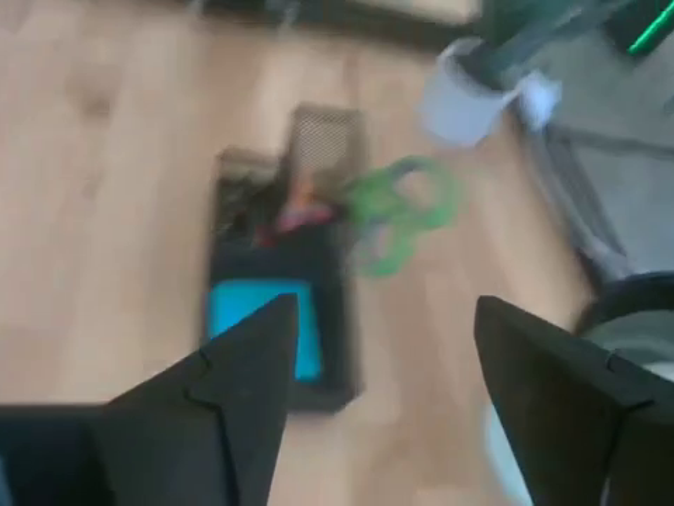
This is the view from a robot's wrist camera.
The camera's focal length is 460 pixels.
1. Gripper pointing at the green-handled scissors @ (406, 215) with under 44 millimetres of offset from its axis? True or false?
false
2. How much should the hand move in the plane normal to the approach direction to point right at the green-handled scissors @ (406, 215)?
right 51 millimetres and down 70 millimetres
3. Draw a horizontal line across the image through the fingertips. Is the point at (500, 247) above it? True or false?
true
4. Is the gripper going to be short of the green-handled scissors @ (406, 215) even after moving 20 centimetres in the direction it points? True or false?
true
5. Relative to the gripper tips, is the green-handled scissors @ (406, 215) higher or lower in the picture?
higher
